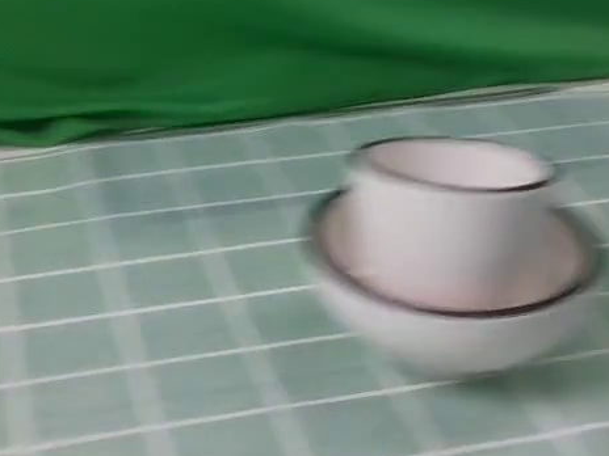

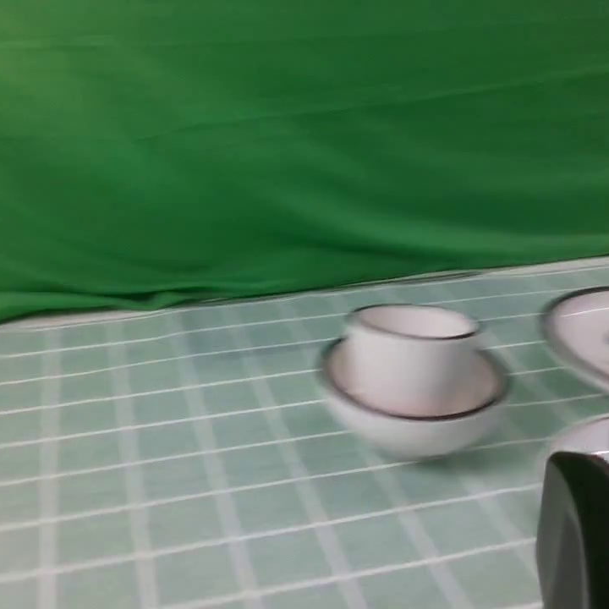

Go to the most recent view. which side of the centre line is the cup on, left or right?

right

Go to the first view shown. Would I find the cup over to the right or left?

right

